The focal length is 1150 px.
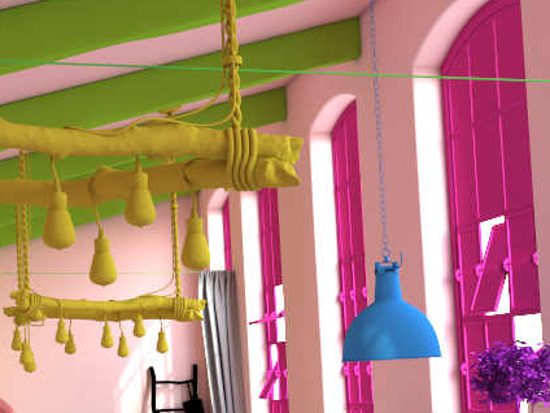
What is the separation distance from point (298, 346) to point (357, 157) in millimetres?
1872

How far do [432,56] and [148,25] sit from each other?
2.20 m

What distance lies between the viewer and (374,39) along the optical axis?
26.2 feet

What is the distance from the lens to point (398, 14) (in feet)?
24.7

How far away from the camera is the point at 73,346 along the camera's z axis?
9.92 metres

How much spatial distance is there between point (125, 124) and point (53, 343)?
473 cm

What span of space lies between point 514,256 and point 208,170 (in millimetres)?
3013

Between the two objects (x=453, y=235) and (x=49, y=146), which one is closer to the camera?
(x=49, y=146)

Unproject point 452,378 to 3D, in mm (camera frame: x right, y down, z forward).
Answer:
(1105, 1071, 7093)

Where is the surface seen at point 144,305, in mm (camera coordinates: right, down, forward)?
(-1038, 792, 9157)

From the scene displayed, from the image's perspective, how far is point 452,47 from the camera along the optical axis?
720 centimetres

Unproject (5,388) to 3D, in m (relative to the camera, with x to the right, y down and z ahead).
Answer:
(-3.12, 2.12, 13.31)

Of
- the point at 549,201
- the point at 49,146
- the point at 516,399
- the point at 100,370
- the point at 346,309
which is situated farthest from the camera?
the point at 100,370

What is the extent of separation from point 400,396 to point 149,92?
263 cm

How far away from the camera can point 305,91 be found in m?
9.62

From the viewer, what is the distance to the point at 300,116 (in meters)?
9.78

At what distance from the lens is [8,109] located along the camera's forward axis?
756cm

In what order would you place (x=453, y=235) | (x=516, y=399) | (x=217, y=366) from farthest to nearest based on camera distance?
(x=217, y=366) → (x=453, y=235) → (x=516, y=399)

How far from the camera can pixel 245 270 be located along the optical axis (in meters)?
11.9

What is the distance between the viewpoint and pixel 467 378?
7012 mm

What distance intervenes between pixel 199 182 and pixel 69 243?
0.55 meters

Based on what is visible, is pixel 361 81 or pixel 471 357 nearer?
pixel 471 357

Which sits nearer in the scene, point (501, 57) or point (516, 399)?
point (516, 399)
